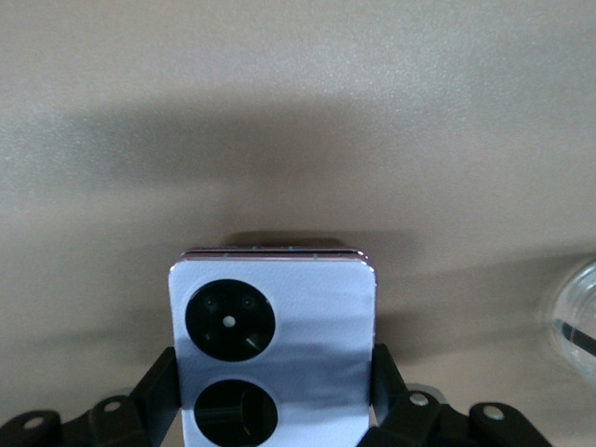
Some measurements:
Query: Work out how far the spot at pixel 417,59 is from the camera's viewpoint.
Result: Measured from the camera, the spot at pixel 417,59 is 0.130 m away.
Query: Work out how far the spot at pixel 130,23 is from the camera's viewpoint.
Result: Measured from the camera, the spot at pixel 130,23 is 0.129 m away.
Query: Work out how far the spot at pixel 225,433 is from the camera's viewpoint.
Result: Measured from the camera, the spot at pixel 225,433 is 0.136 m away.
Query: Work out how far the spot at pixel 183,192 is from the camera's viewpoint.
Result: Measured from the camera, the spot at pixel 183,192 is 0.147 m away.
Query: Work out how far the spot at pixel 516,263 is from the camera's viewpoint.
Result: Measured from the camera, the spot at pixel 516,263 is 0.153 m away.
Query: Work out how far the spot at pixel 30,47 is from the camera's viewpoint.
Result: Measured from the camera, the spot at pixel 30,47 is 0.132 m away.
